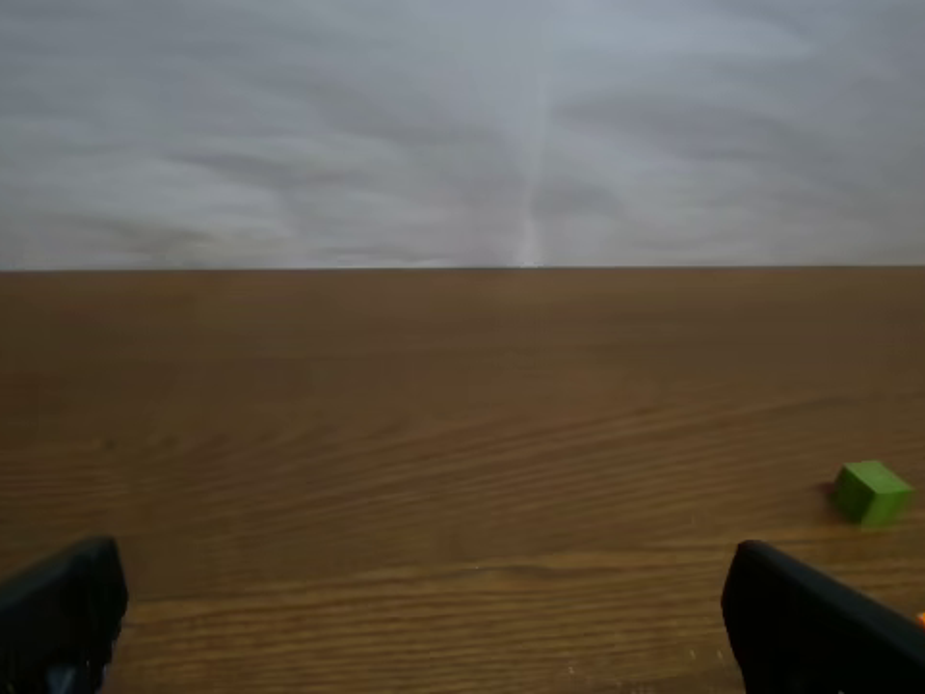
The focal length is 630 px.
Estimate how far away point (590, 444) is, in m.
0.421
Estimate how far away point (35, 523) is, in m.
0.326
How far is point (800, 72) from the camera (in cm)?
64.1
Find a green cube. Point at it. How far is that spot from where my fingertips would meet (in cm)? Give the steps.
Where the fingertips would meet: pixel (417, 580), depth ≈ 9.6 cm
Green cube: pixel (873, 492), depth ≈ 36.2 cm
Forward = object depth - fingertip depth = 36.2 - 9.6 = 26.6 cm
Right of the fingertips ≈ 26.7 cm
Down from the fingertips ≈ 4.8 cm
Straight-line distance = sqrt(forward^2 + right^2 + down^2) = sqrt(26.6^2 + 26.7^2 + 4.8^2) = 38.0 cm
